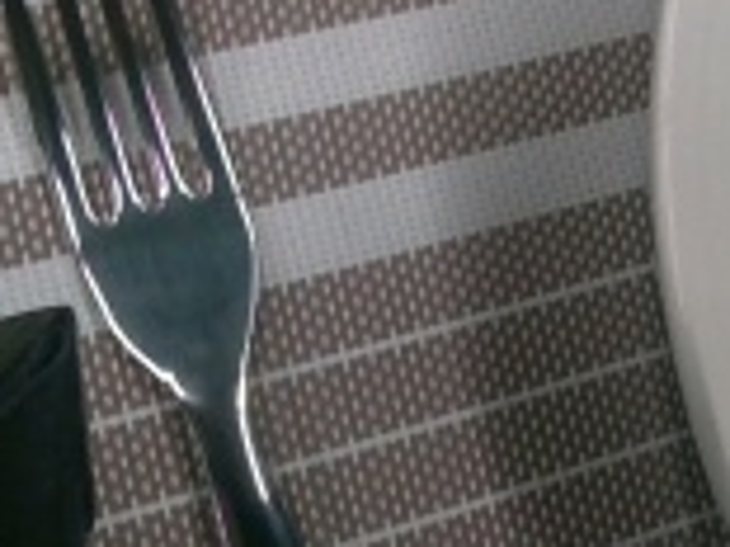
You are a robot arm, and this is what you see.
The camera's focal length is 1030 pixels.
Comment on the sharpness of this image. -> Somewhat blurry and low-resolution
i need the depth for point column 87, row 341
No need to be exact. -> 5 inches
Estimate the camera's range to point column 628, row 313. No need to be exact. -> 6 inches
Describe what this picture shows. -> A metal fork lies on a striped brown and pale woven surface, with the curved edge of a whitish object on the right and a dark object at the lower left.
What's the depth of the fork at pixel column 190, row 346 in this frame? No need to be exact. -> 6 inches
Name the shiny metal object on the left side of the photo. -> It is a fork.
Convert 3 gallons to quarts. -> 12 quarts
